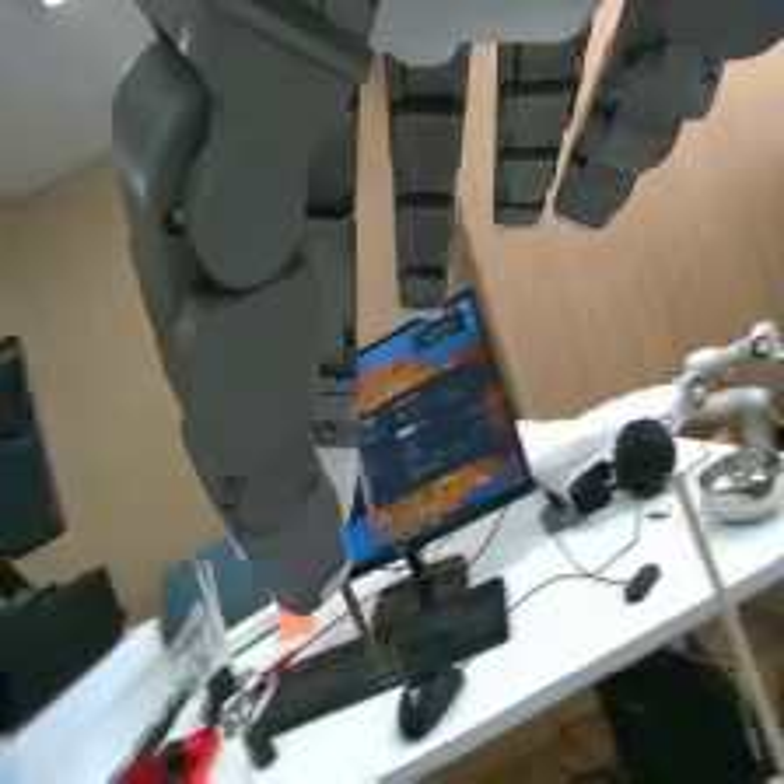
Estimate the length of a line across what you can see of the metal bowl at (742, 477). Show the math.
True span ≈ 11.0 cm
Edge pixels: (742, 449), (742, 523)
Span in pixels = 523 − 449 = 74 px
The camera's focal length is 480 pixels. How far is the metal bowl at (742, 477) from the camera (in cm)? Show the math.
Distance from the camera = focal length × true span ÷ span in pixels = 480 × 11.0 ÷ 74 = 71.4 cm
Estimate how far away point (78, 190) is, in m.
2.66
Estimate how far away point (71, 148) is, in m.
2.44
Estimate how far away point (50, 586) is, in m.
1.08
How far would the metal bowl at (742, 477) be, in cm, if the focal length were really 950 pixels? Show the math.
Distance from the camera = focal length × true span ÷ span in pixels = 950 × 11.0 ÷ 74 = 141.2 cm
